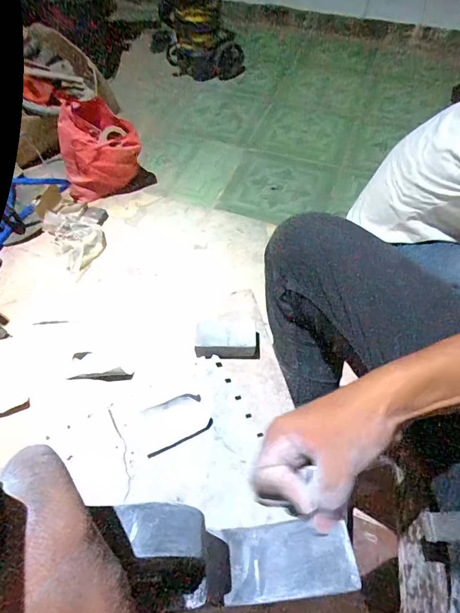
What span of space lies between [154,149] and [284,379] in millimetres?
1364

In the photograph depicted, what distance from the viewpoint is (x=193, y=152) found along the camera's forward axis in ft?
5.244

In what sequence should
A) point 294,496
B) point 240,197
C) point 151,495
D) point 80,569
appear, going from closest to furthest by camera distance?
point 80,569 → point 294,496 → point 151,495 → point 240,197

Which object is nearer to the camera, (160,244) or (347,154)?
(160,244)

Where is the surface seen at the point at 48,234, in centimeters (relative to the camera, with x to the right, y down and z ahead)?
(-57.2, -22.7, 120.5)

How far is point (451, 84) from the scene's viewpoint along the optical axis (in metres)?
1.792

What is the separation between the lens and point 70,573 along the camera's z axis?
5.61 inches

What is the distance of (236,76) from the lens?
185.4 cm

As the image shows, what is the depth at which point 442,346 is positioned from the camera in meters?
0.301

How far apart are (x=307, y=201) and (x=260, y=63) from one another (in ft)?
2.760

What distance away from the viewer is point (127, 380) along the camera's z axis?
22.44 inches

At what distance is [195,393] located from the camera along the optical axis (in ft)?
1.808

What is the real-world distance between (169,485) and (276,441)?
26.9cm

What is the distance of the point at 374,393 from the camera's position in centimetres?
29.1

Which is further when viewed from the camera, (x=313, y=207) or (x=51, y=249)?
(x=313, y=207)

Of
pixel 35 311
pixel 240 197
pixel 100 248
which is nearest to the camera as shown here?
pixel 35 311

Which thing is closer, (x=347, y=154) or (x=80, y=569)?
(x=80, y=569)

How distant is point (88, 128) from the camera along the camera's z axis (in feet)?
4.074

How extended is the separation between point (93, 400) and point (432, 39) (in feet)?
6.576

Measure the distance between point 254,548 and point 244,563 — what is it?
0.036 ft

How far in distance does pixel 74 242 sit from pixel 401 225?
0.887 metres

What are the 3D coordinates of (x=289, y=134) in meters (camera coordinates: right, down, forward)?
(0.239, -0.695, 1.546)

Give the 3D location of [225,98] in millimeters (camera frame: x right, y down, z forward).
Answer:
(-20, -932, 1709)
